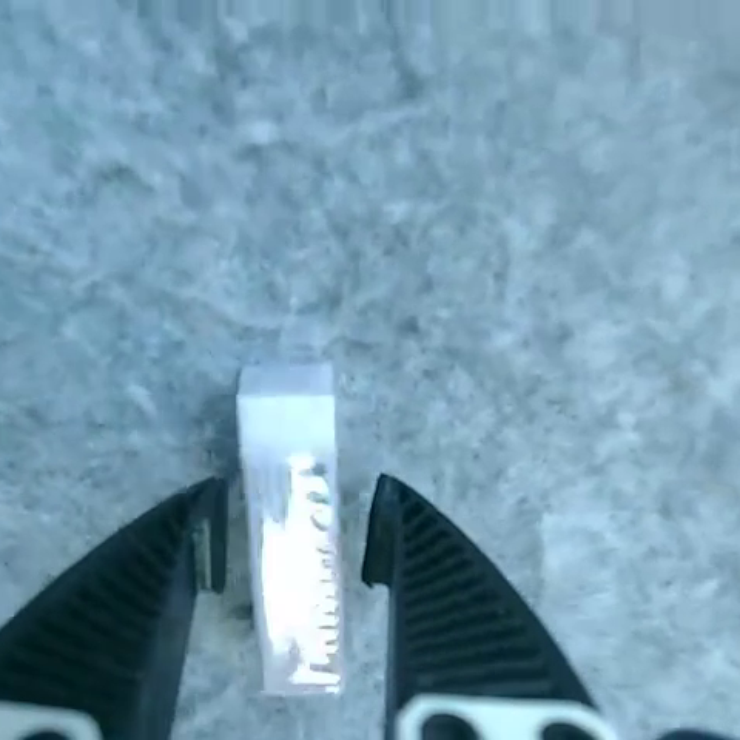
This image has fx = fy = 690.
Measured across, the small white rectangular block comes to fifteen millimetres.
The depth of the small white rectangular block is one hundred twenty-two millimetres.
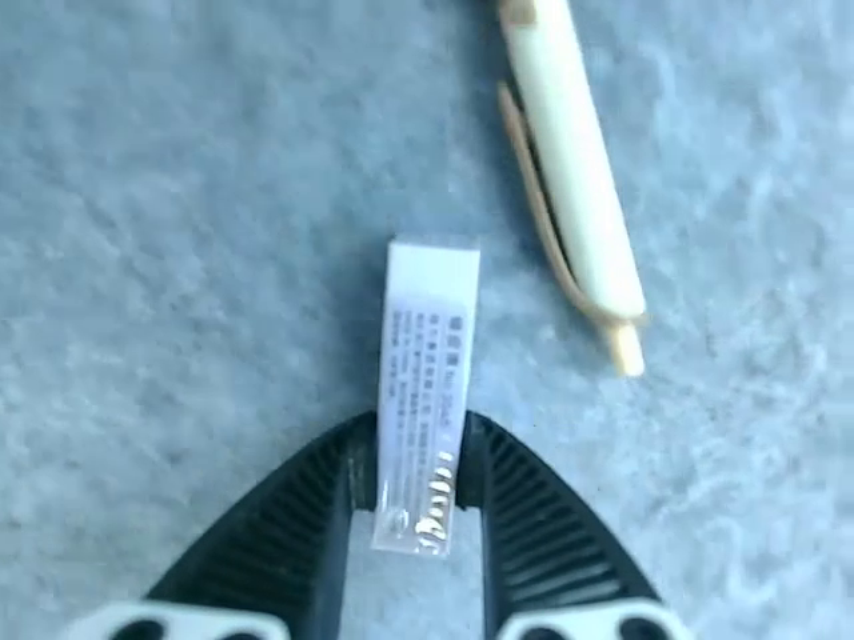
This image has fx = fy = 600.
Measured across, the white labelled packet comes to sixteen millimetres.
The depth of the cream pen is one hundred millimetres.
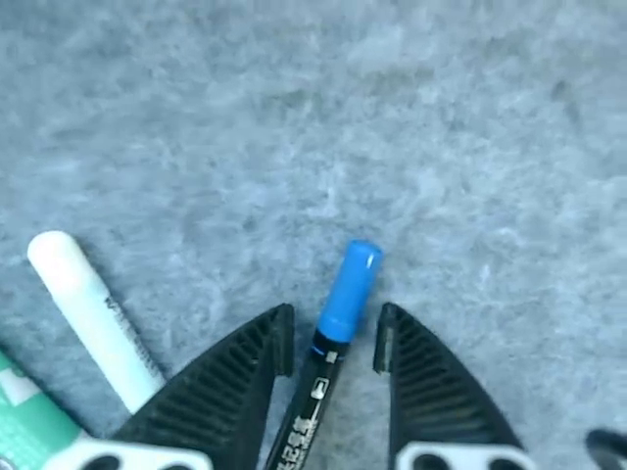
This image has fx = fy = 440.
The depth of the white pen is one hundred sixteen millimetres.
